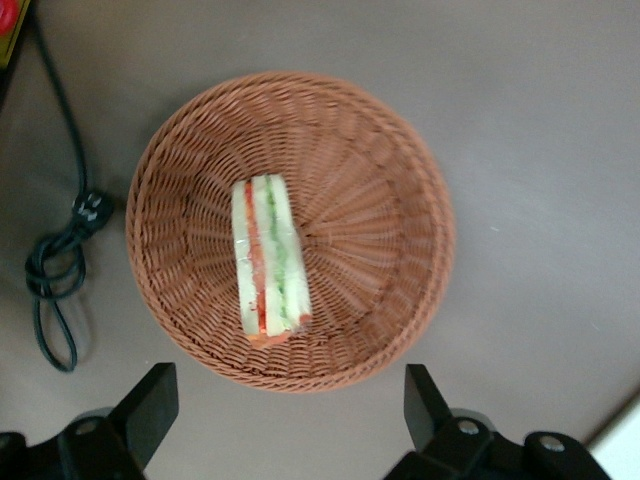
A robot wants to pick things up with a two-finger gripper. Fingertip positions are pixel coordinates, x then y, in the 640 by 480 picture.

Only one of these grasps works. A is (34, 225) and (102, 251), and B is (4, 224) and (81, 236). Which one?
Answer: A

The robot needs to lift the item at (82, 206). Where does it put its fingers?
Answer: [[30, 237], [105, 247]]

